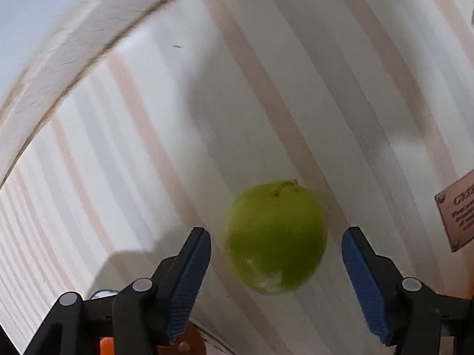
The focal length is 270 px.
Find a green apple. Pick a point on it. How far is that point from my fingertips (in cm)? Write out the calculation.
Where the fingertips would meet: pixel (273, 230), depth ≈ 13.1 cm
Green apple: pixel (273, 226), depth ≈ 10.0 cm
Forward = object depth − fingertip depth = 10.0 − 13.1 = -3.1 cm
Right of the fingertips ≈ 0.0 cm
Down from the fingertips ≈ -1.0 cm
Straight-line distance = √(forward² + right² + down²) = √((-3.1)² + 0.0² + (-1.0)²) = 3.3 cm
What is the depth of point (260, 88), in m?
0.153
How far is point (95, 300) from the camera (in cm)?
6.5
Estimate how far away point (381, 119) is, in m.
0.148
